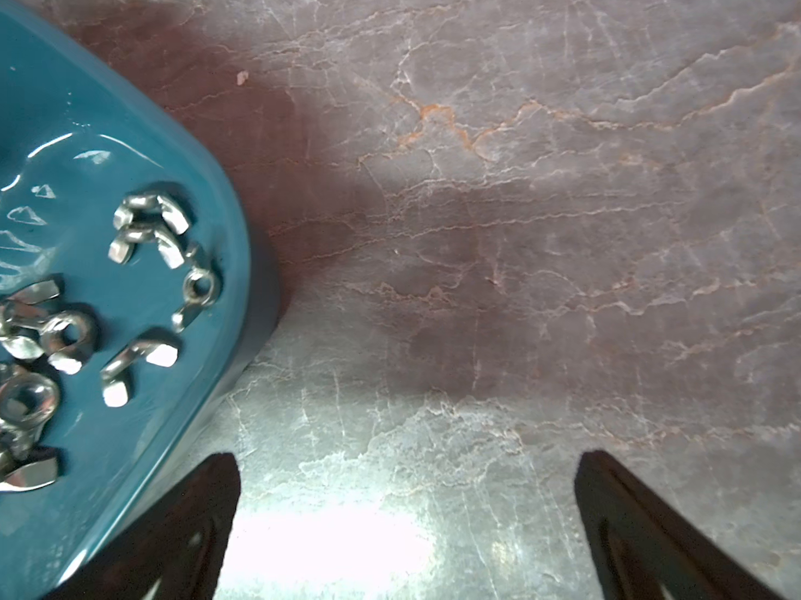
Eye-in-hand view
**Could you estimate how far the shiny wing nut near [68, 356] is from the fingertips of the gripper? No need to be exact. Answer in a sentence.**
From the fingertips, the distance to the shiny wing nut near [68, 356] comes to 6 in.

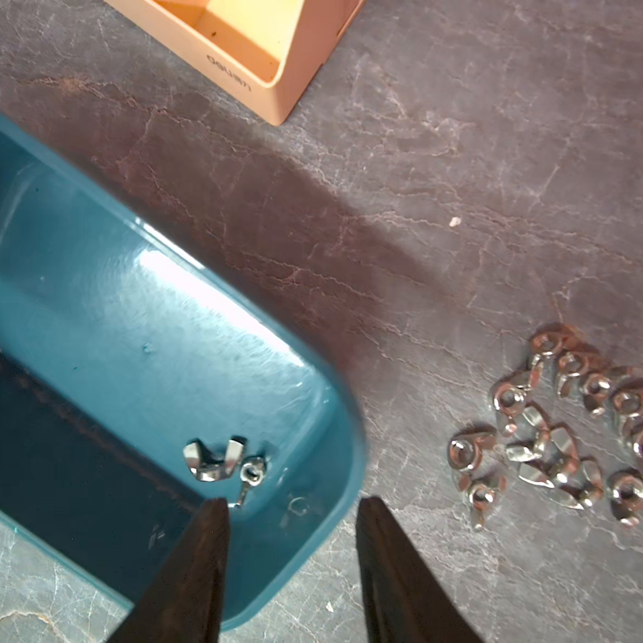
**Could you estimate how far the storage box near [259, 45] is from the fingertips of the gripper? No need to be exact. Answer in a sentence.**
From the fingertips, the distance to the storage box near [259, 45] comes to 10 in.

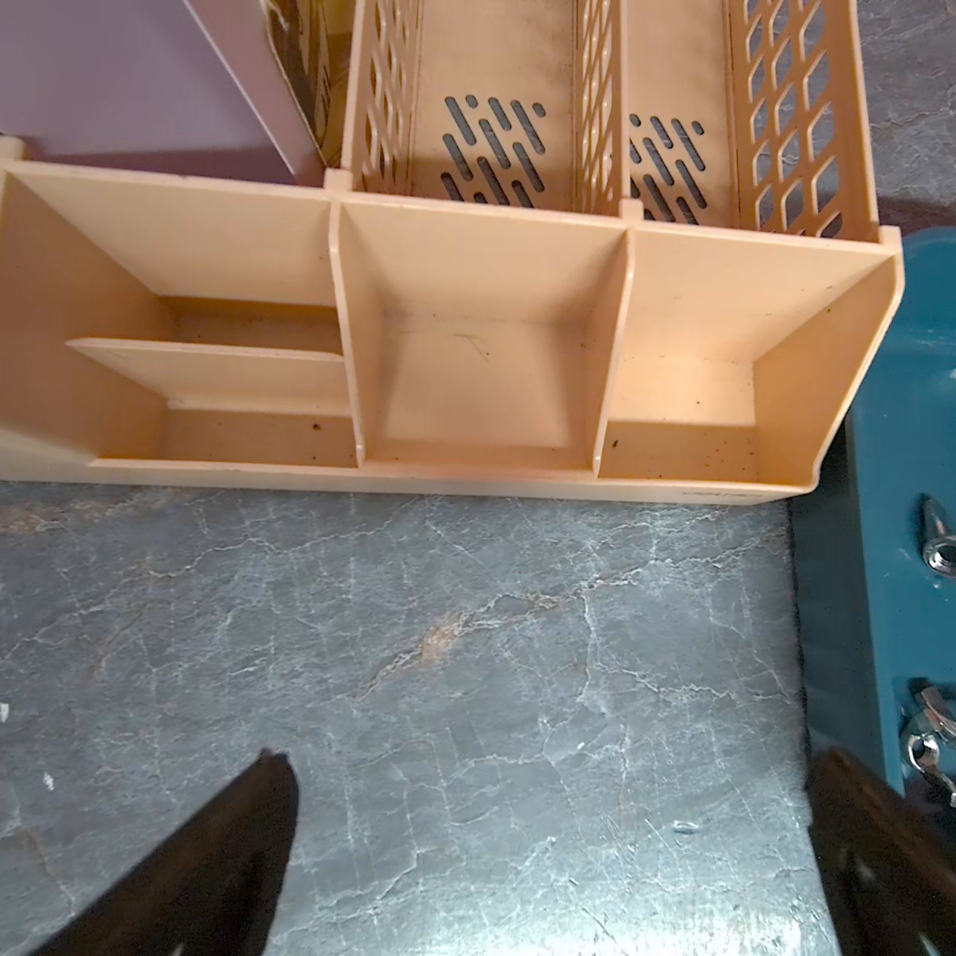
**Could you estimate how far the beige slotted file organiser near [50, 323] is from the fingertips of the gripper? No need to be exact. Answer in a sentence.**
From the fingertips, the distance to the beige slotted file organiser near [50, 323] comes to 7 in.

